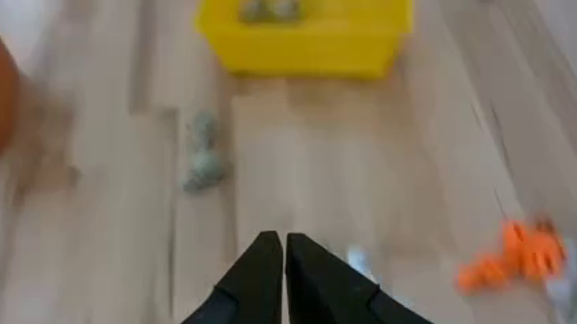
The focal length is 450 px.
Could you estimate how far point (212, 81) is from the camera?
363 mm

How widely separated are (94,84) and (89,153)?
72 millimetres

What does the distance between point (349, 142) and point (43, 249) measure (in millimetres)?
230

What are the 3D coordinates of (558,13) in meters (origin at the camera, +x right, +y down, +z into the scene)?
(0.208, -0.115, 0.368)

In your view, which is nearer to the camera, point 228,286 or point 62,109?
point 228,286

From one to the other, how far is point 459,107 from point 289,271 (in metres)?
0.274

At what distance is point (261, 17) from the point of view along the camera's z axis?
0.382 metres

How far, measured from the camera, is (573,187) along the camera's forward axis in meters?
0.292

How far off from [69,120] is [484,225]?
1.046 ft

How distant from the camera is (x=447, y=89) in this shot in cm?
33.9

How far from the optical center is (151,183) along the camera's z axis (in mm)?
318

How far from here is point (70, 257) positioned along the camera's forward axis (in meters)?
0.292

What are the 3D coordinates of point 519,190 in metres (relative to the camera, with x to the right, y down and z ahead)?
(0.145, 0.018, 0.294)

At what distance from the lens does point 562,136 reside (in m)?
0.311

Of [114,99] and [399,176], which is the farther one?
[114,99]

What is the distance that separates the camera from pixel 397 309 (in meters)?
0.069

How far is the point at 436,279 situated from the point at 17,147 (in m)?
0.329

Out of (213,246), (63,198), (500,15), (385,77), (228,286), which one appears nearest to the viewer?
(228,286)

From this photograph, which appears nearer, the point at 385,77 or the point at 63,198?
the point at 63,198

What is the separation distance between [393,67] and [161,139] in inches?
7.36

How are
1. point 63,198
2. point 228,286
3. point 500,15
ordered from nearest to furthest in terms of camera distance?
point 228,286 < point 63,198 < point 500,15

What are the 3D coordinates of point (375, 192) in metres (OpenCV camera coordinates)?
(0.057, 0.021, 0.301)

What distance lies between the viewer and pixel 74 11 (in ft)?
1.398
